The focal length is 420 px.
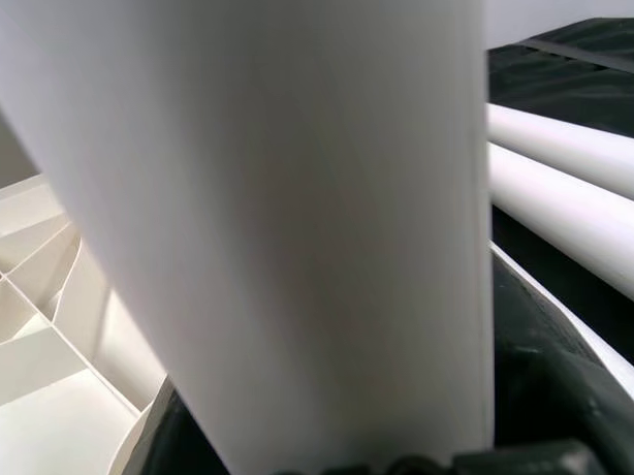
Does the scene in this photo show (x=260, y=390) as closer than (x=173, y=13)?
No

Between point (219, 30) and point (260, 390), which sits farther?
point (260, 390)

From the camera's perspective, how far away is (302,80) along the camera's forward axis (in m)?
0.046

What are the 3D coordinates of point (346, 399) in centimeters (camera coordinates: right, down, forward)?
(0.5, 2.5, 6.5)

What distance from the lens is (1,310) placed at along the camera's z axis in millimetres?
280

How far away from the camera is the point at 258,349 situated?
60 millimetres

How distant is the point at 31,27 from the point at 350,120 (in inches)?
1.40

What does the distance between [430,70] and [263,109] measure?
0.79 inches

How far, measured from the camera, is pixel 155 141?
4.9 centimetres

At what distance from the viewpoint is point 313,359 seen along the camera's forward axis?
0.061m

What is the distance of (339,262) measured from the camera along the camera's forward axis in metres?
0.053

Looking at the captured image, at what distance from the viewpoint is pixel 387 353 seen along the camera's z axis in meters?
0.061

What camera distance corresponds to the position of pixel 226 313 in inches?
2.30

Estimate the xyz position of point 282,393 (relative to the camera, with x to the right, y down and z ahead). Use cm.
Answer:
(-0.5, 2.4, 6.5)

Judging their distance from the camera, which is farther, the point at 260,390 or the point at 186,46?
the point at 260,390

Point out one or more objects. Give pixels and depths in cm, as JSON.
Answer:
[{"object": "held leg", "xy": [292, 197], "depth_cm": 5.0}]
